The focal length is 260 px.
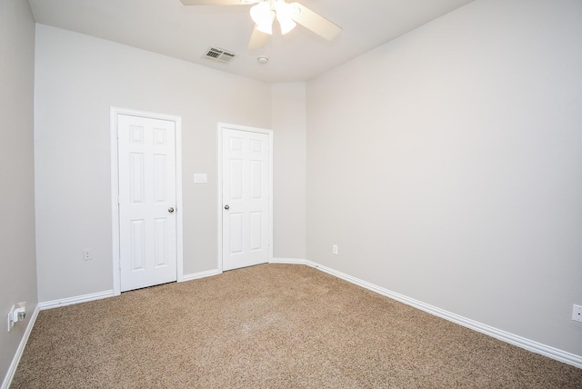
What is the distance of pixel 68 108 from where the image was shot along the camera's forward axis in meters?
2.66

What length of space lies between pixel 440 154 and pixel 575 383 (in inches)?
71.6

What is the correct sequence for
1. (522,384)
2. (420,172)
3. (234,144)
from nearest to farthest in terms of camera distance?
1. (522,384)
2. (420,172)
3. (234,144)

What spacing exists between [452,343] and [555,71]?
2.16 meters

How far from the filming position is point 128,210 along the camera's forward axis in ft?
9.83

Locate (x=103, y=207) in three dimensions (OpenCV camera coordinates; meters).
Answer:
(-2.07, 0.15, 2.84)

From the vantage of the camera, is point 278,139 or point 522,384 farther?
point 278,139

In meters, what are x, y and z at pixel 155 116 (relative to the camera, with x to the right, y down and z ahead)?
(-1.64, -0.94, 3.12)

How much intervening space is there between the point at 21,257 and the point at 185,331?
1.39 m

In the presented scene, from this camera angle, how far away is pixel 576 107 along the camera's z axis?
176 centimetres

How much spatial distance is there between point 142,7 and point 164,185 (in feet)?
5.98

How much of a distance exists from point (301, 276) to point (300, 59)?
2.84 meters

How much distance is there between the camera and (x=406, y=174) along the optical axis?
8.95 ft

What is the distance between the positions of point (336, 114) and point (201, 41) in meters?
1.85

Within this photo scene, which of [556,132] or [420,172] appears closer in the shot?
[556,132]

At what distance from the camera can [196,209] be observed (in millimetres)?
3445

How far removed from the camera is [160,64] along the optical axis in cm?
315

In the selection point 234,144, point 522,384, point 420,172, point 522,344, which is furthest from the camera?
point 234,144

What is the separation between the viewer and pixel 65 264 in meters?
2.66

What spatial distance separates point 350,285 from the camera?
10.5 ft

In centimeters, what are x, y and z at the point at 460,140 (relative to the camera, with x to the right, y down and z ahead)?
(152, -49, 232)

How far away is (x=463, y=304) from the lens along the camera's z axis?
2.31 m

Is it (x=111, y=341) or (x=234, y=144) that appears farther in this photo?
(x=234, y=144)
